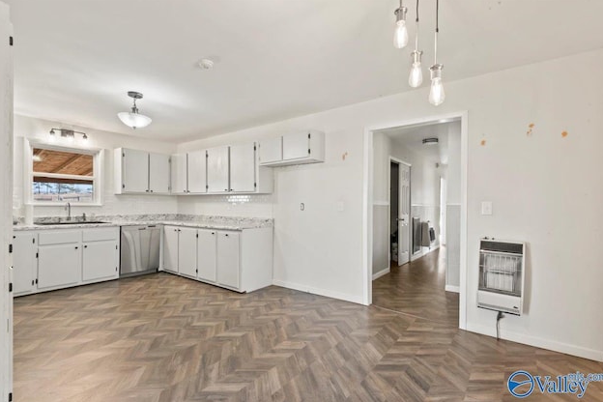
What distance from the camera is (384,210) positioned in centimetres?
533

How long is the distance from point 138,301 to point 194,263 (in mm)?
1138

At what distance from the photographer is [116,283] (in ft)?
15.5

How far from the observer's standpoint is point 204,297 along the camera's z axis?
4087 millimetres

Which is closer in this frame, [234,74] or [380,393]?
[380,393]

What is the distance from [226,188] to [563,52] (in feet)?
14.4

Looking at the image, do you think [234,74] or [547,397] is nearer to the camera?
[547,397]

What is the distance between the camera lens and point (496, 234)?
296 centimetres

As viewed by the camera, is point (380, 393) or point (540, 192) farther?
point (540, 192)

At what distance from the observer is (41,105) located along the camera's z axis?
4010mm

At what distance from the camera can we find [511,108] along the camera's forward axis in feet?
9.45

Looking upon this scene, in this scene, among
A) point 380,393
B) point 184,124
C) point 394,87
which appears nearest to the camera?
point 380,393

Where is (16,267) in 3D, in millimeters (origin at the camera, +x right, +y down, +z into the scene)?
(-3759, 873, 3968)

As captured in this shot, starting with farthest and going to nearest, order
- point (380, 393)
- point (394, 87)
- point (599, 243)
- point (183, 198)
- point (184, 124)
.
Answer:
point (183, 198) → point (184, 124) → point (394, 87) → point (599, 243) → point (380, 393)

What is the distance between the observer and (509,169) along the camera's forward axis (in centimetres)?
289

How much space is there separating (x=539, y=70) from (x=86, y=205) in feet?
21.1

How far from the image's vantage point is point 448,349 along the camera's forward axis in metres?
2.66

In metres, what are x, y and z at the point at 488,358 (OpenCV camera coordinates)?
(1.54, 1.30, 2.52)

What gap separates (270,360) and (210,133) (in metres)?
4.27

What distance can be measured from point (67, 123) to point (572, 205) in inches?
263

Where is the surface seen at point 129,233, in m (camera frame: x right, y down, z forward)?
(-2.90, 0.55, 5.10)

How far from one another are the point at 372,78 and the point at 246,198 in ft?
9.67

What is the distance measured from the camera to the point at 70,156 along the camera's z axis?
5124 mm
